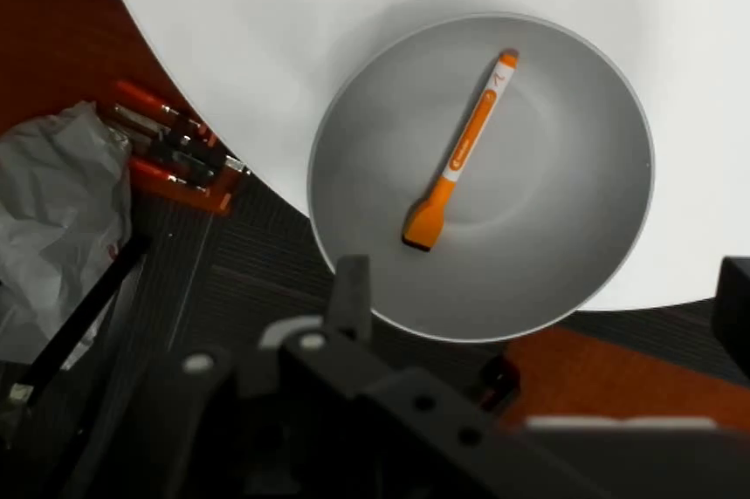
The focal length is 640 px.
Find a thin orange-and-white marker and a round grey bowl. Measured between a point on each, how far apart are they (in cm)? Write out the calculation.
Thin orange-and-white marker: at (469, 131), depth: about 35.0 cm
Round grey bowl: at (564, 192), depth: about 37.5 cm
Offset in the image plane: about 6.6 cm
Depth offset = 37.5 - 35.0 = 2.5 cm
Total distance = sqrt(offset in the image plane^2 + depth offset^2) = sqrt(6.6^2 + 2.5^2) = 7.1 cm
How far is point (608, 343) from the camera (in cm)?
133.3
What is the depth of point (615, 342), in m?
1.333
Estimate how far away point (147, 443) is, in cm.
8.9
